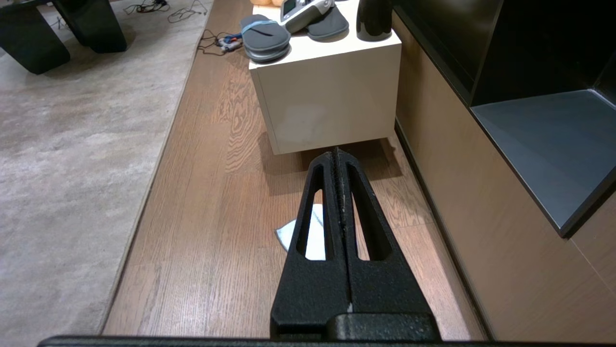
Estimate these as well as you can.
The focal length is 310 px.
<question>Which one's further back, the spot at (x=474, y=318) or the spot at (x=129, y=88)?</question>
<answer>The spot at (x=129, y=88) is further away.</answer>
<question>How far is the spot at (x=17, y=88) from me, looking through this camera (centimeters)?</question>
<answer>173.4 centimetres, roughly.</answer>
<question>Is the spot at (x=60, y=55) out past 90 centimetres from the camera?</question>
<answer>yes</answer>
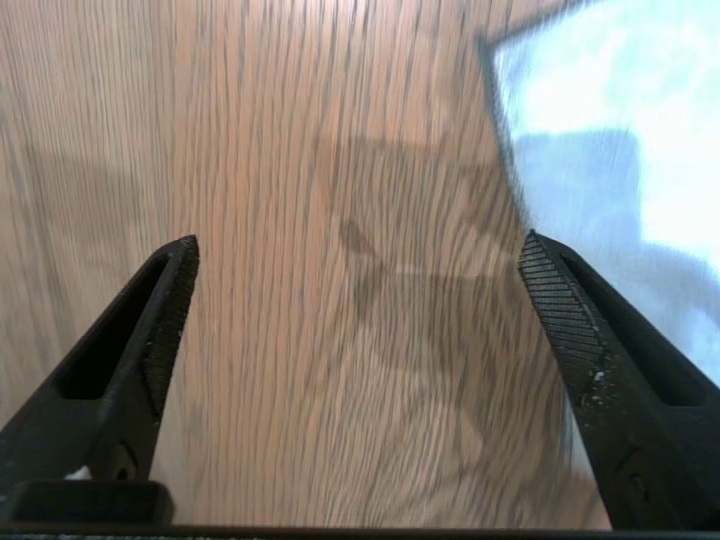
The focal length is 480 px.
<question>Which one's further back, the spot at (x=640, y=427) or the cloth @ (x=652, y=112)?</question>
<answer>The cloth @ (x=652, y=112) is further away.</answer>
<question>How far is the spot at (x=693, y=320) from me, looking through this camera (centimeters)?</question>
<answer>18.6 centimetres, roughly.</answer>
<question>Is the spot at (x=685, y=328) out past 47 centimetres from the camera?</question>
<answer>no</answer>
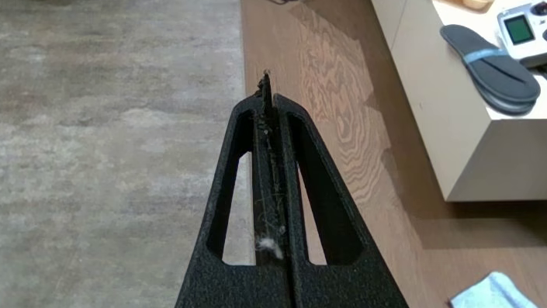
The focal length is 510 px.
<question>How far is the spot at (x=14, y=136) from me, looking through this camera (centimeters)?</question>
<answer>141.2 centimetres, roughly.</answer>
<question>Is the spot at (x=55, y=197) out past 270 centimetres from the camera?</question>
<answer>no</answer>
